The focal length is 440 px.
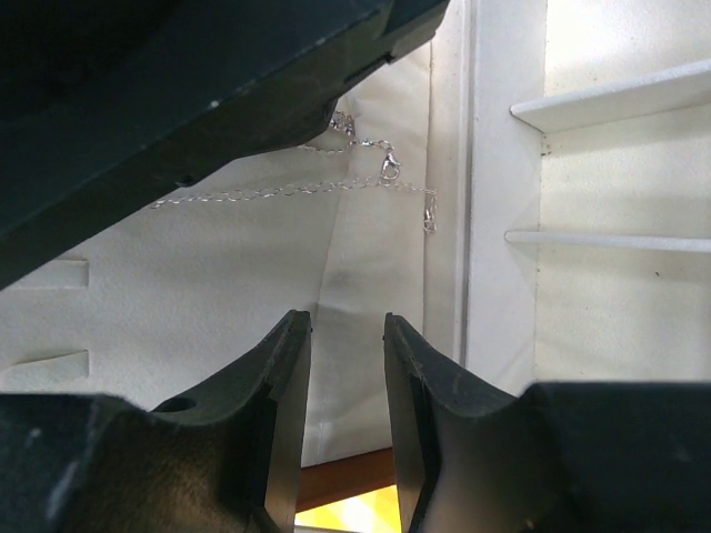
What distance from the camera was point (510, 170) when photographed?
18.1 cm

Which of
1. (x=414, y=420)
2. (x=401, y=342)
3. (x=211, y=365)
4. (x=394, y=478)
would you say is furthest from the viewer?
(x=394, y=478)

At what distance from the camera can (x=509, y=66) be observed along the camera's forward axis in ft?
0.58

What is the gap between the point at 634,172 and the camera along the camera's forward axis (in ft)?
0.57

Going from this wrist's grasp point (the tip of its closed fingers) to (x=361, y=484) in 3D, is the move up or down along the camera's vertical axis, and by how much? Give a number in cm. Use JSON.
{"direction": "down", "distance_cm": 6.0}

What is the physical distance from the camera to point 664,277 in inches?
6.58

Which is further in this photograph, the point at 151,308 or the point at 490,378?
the point at 490,378

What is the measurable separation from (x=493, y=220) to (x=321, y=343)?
0.08 m

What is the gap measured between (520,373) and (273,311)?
114 millimetres

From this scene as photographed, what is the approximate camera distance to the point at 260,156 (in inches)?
5.73

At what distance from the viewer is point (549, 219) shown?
196mm

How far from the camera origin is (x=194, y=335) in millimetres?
139

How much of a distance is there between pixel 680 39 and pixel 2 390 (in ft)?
0.82

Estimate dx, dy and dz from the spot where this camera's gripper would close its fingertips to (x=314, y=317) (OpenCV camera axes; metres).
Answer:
(-0.012, -0.001, 0.011)

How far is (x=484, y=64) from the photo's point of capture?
16.6 cm

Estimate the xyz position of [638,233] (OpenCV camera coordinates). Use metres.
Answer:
(0.112, -0.014, 0.172)

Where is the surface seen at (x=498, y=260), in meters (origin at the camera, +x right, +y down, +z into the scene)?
(0.058, -0.003, 0.179)

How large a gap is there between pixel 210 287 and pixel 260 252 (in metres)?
0.02

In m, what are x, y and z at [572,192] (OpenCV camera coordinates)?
(0.094, -0.033, 0.189)

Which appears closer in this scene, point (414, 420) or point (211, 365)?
point (414, 420)

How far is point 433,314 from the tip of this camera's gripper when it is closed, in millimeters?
44

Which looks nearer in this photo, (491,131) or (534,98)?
(491,131)

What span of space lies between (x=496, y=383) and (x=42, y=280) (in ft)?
0.53

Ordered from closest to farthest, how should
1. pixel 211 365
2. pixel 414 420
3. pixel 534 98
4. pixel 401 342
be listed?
pixel 414 420
pixel 401 342
pixel 211 365
pixel 534 98

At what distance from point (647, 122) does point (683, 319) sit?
0.08m

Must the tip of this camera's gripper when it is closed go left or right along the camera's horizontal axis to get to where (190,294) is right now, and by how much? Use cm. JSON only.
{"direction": "left", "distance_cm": 4.9}

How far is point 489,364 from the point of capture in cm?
17.7
